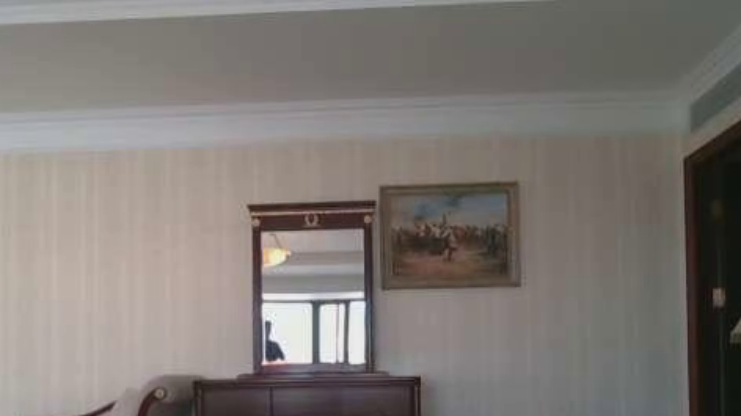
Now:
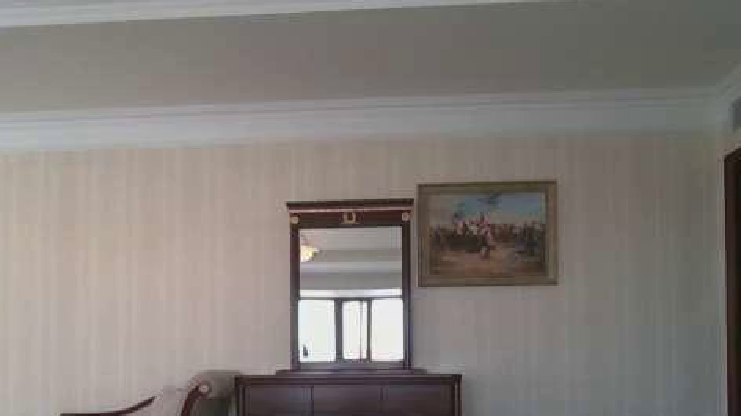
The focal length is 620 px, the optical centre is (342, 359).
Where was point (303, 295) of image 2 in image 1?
[266, 299]
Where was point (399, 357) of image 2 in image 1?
[361, 360]
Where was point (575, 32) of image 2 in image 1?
[530, 34]
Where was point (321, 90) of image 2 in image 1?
[281, 92]
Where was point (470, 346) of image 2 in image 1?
[433, 348]
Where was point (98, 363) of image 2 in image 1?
[59, 368]
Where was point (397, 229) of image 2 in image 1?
[360, 232]
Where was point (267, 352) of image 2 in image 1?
[230, 356]
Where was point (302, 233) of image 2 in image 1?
[264, 235]
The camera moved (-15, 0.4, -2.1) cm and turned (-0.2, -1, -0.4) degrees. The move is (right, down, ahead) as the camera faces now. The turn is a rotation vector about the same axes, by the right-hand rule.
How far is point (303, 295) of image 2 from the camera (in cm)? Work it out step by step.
Match in image 1: (266, 299)
Lens distortion: small
Without the rotation = (266, 299) rotated by (0.2, 1, 0.4) degrees = (277, 296)
Disparity in x = 277 − 303 = -26 px
Pixels from centre = 277 − 342 = -65 px
Depth = (focal length × move right − pixels from centre × move ahead) ÷ disparity = (620 × (-15) − (-65) × (-2.1)) ÷ (-26) = (-9300 − 136.5) ÷ (-26) = -9436.5 ÷ (-26) = 362.9 cm
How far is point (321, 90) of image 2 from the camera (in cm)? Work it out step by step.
Match in image 1: (281, 92)
Lens distortion: small
Without the rotation = (281, 92) rotated by (0.2, 1, 0.4) degrees = (294, 89)
Disparity in x = 294 − 321 = -27 px
Pixels from centre = 294 − 342 = -48 px
Depth = (focal length × move right − pixels from centre × move ahead) ÷ disparity = (620 × (-15) − (-48) × (-2.1)) ÷ (-27) = (-9300 − 100.8) ÷ (-27) = -9400.8 ÷ (-27) = 348.2 cm
